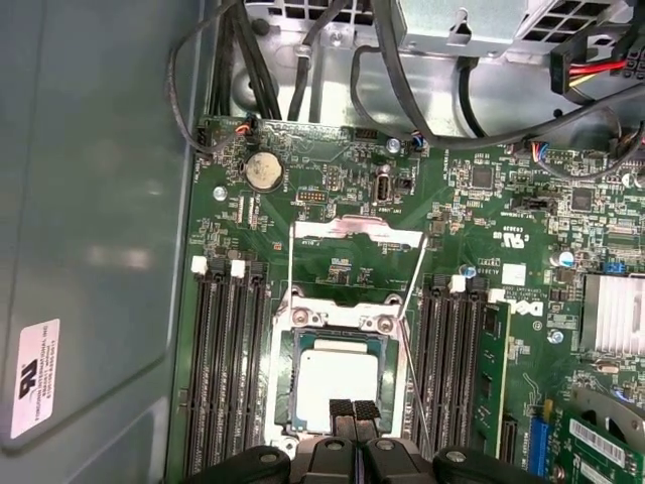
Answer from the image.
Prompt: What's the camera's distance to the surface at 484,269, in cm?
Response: 22.4 centimetres.

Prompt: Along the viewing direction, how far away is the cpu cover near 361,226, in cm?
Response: 22.2 centimetres.

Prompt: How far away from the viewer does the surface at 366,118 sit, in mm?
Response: 237 millimetres.

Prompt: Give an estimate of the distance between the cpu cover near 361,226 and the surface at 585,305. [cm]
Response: 13.3 centimetres.

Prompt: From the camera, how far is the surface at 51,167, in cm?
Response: 11.1 centimetres.

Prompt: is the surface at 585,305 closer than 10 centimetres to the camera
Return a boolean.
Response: False

